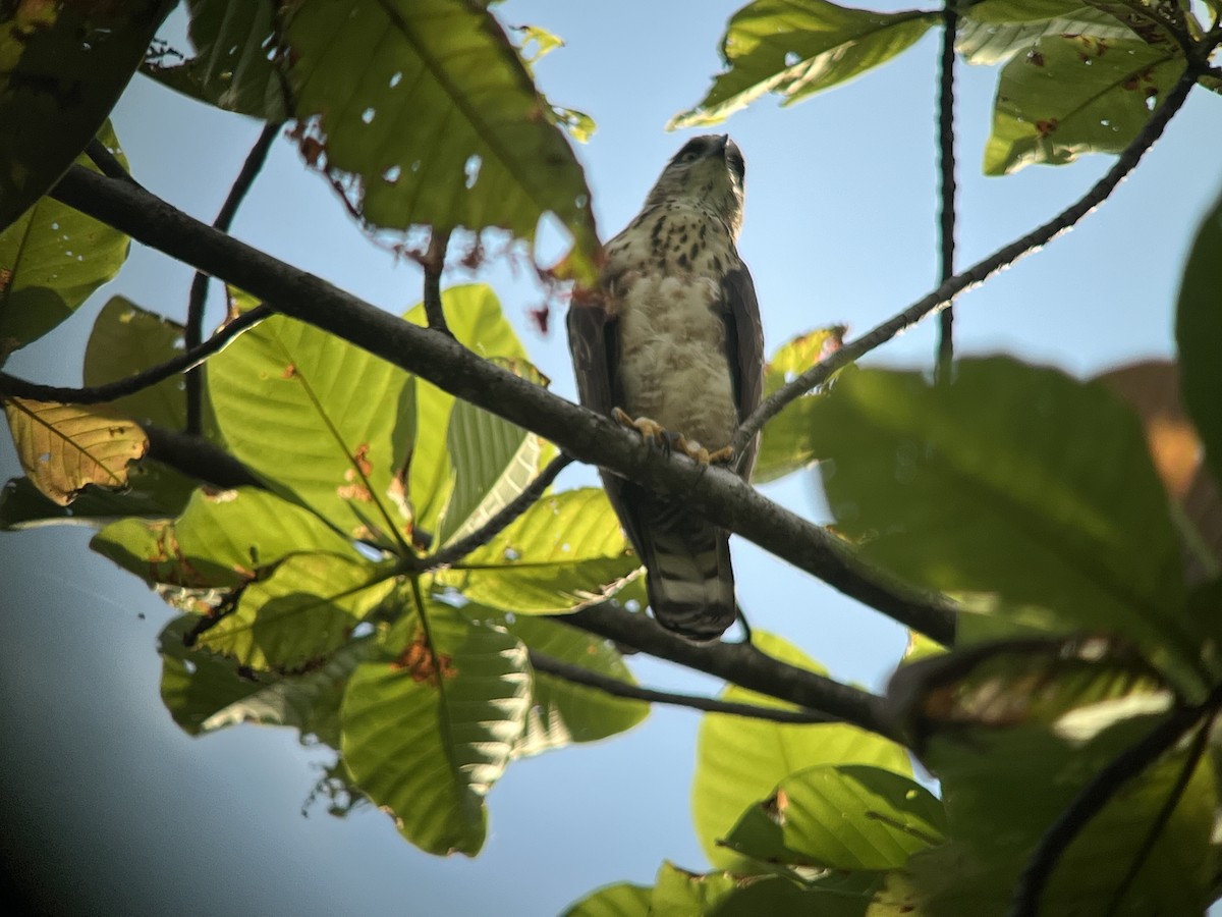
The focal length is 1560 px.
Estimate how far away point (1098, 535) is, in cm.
70.3
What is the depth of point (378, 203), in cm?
84.0
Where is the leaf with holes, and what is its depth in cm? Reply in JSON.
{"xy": [219, 539], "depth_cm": 109.8}
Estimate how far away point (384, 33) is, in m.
0.824
